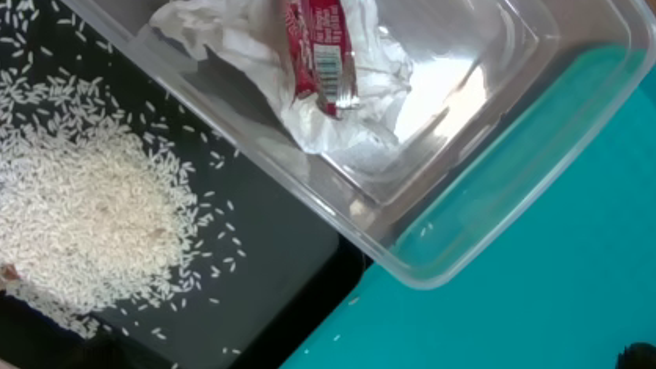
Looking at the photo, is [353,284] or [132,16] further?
[353,284]

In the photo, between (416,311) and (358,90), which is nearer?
(358,90)

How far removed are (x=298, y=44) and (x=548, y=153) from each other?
0.474 feet

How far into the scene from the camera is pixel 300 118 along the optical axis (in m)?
0.290

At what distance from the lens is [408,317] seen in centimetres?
38.4

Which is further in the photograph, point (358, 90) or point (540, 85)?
point (540, 85)

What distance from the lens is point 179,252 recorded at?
0.348 metres

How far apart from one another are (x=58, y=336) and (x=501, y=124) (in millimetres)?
328

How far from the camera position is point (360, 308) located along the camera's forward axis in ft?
1.237

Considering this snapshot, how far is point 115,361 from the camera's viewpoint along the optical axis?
0.095m

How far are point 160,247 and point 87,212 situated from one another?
4.9 cm

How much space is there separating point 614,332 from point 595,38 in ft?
0.867

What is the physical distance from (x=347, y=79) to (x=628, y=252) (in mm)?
281

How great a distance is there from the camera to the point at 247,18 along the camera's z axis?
0.271 metres

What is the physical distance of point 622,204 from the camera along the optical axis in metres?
0.381

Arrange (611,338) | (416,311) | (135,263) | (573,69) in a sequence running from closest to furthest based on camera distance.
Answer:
(573,69)
(135,263)
(416,311)
(611,338)

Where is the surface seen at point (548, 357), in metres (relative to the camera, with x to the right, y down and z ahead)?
(0.186, 0.145, 0.412)

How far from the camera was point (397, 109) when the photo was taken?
1.061ft

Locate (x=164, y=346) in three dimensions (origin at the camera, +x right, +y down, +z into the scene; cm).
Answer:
(-11.3, 11.3, 36.7)

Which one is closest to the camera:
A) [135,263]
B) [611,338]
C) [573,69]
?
[573,69]

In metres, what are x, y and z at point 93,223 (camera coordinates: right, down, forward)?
(-0.147, 0.025, 0.335)

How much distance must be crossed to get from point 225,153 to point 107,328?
14.5 centimetres

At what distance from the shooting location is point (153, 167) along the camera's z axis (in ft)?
1.083
